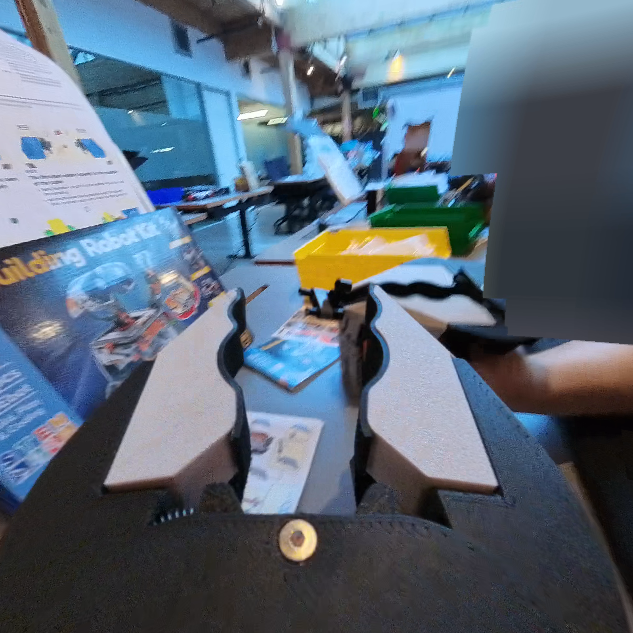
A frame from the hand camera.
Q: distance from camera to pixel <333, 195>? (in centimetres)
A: ~497.0 cm
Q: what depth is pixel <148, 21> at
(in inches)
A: ~181.6 in
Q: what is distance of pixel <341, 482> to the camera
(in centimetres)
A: ~29.3 cm
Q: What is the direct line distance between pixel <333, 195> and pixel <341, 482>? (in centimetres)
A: ~510.0 cm
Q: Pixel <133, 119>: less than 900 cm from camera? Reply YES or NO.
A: YES
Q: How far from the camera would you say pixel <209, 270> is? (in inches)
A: ~17.9 in
